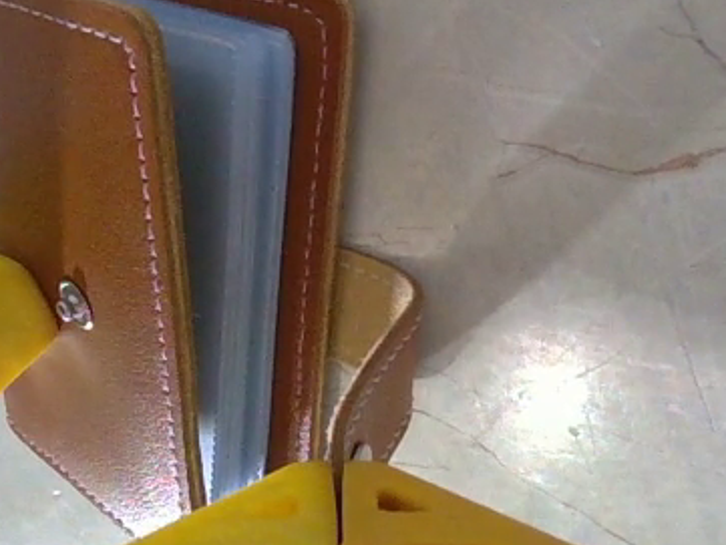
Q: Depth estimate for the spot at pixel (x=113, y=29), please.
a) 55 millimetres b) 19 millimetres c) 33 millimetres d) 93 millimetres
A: d)
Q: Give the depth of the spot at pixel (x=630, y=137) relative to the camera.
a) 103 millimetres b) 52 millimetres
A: a)
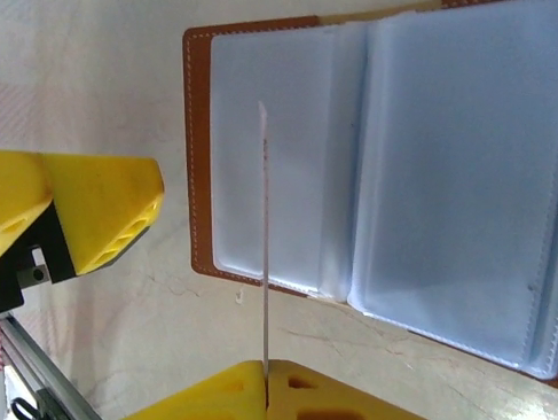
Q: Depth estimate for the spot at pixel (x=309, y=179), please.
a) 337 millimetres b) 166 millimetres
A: b)
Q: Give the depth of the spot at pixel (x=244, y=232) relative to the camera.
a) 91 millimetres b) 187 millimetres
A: b)
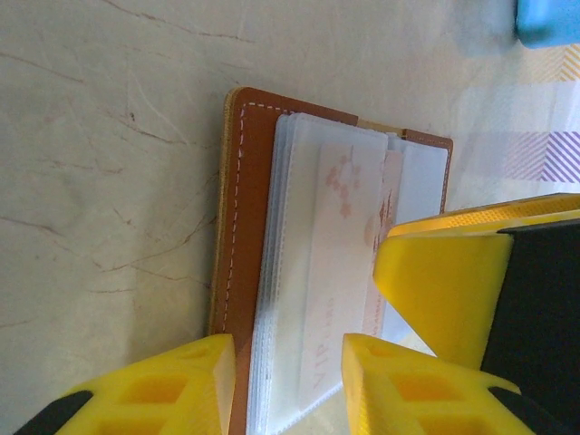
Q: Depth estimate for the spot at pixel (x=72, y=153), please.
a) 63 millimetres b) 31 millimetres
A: a)
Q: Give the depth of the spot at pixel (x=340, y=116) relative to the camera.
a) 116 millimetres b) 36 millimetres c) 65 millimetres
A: a)
